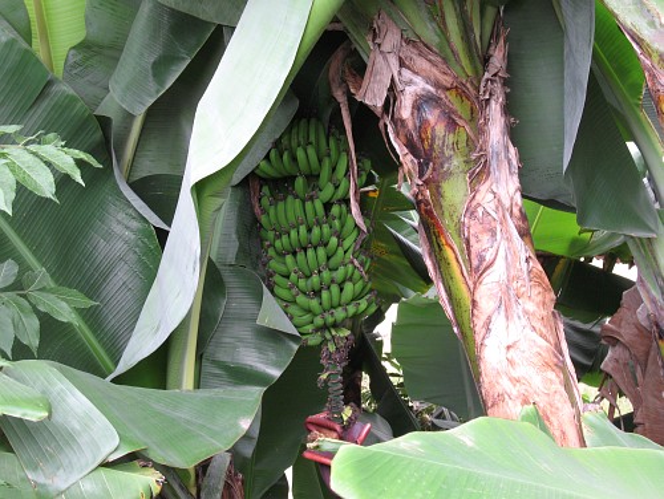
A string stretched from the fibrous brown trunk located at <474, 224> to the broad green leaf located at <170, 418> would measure 1.0 m.
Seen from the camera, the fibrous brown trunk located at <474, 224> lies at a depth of 3.3 m.
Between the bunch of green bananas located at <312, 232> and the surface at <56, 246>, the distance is 0.8 m.
